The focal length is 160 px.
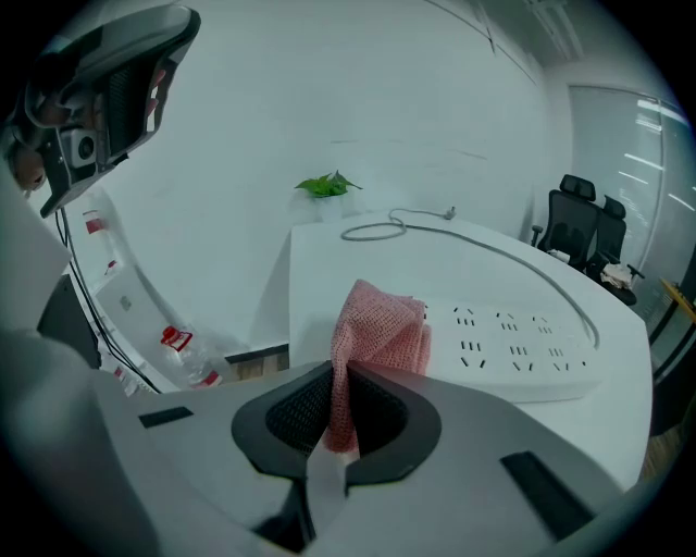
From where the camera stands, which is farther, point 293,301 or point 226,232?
point 226,232

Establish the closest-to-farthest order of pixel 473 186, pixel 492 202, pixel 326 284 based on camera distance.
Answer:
pixel 326 284 < pixel 473 186 < pixel 492 202

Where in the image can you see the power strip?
(511, 342)

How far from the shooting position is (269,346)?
3.129 feet

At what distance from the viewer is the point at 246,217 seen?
59.0cm

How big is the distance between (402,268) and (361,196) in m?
0.545

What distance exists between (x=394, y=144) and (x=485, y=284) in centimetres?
72.9

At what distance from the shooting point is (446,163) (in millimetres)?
693

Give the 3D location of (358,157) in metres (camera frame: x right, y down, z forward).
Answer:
(0.049, -0.522, 0.594)

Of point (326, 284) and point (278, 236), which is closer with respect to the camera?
point (326, 284)

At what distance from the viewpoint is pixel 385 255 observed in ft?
1.059

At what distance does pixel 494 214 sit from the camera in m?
0.966

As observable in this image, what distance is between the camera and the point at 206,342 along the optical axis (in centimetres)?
68.3

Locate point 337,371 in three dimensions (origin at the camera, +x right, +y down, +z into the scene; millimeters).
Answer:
(-6, 56, 96)

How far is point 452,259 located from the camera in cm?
28.1

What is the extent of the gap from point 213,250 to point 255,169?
38.9 cm

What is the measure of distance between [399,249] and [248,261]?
65.3cm

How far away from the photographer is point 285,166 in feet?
1.782

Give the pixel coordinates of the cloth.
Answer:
(374, 333)
